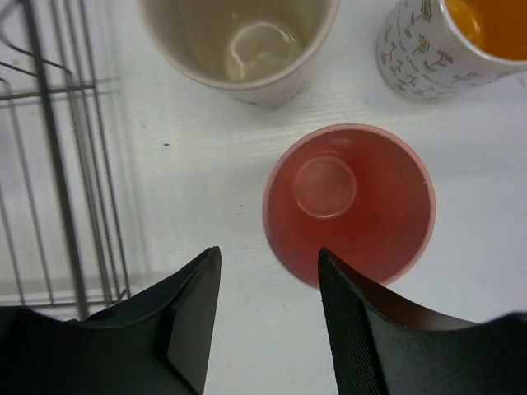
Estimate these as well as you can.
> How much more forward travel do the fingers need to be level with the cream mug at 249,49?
Approximately 19.4 centimetres
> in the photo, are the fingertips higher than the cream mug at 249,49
No
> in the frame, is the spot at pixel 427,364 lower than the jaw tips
Yes
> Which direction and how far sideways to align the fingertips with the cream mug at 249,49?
Left: 1.6 centimetres
